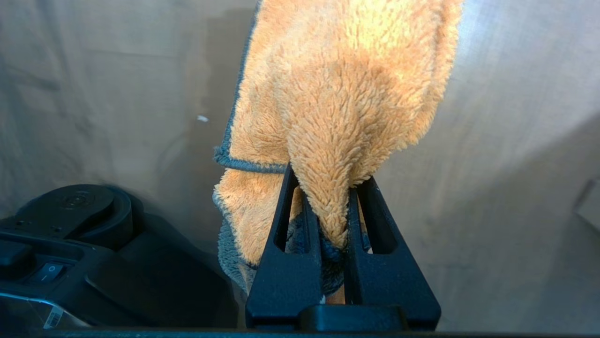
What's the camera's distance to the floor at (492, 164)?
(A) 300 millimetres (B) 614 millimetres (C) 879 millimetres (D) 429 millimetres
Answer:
(D)
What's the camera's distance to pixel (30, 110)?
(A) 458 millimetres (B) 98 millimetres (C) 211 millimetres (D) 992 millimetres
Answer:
(A)
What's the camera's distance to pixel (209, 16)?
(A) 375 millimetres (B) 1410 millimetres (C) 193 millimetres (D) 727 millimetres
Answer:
(A)
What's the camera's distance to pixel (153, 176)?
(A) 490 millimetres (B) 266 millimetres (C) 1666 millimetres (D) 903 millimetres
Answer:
(A)
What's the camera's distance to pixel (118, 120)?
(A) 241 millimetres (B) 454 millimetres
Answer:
(B)
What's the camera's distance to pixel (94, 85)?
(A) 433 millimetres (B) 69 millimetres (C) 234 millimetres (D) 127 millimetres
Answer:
(A)
